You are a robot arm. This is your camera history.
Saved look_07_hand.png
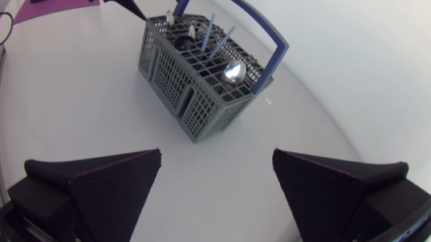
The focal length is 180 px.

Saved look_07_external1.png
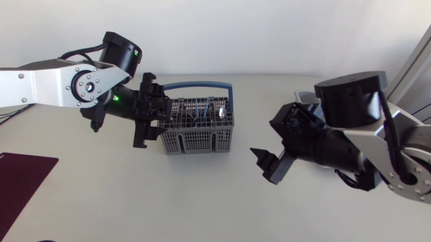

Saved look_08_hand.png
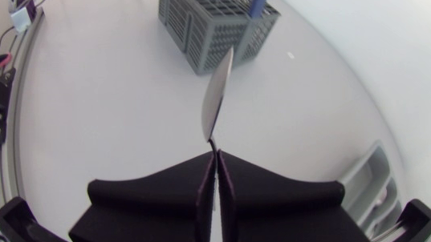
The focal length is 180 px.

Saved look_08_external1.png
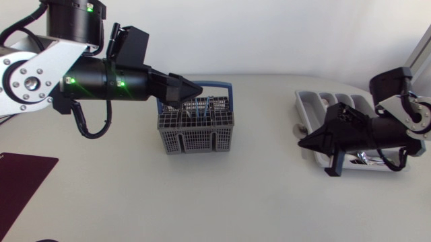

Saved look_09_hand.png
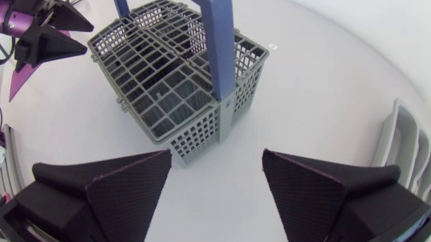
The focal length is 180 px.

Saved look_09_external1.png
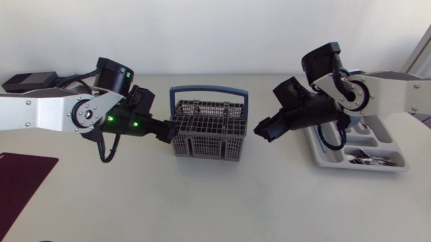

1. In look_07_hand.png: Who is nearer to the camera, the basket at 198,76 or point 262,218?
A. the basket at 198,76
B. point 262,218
A
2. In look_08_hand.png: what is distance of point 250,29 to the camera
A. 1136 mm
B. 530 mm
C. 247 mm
C
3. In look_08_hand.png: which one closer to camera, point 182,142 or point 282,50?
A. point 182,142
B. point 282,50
A
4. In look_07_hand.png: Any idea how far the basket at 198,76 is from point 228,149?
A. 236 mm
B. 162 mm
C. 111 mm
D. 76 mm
B
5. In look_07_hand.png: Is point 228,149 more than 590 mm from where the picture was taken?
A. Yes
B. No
B
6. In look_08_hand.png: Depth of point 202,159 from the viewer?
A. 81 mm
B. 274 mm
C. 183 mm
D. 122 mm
A
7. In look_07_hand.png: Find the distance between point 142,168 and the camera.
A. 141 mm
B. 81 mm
B
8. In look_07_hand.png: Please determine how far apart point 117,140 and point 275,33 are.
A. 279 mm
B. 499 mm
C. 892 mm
A
